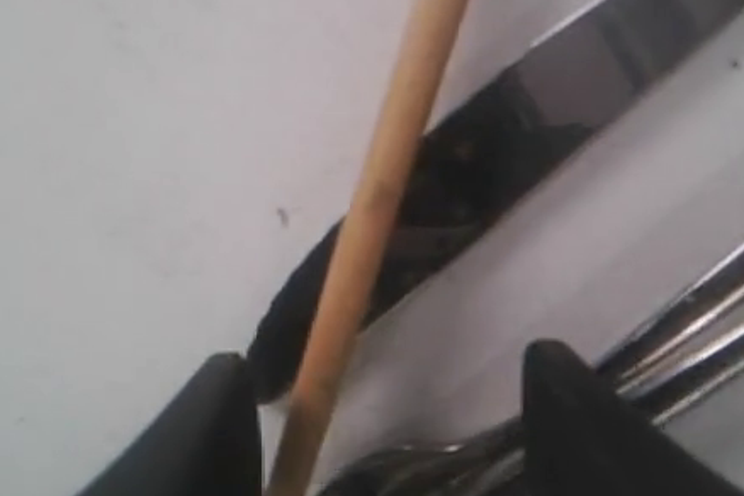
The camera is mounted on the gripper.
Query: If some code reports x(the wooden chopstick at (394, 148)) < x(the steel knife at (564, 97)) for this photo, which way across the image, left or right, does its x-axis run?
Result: right
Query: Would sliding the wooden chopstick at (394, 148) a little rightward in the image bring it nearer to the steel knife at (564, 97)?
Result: yes
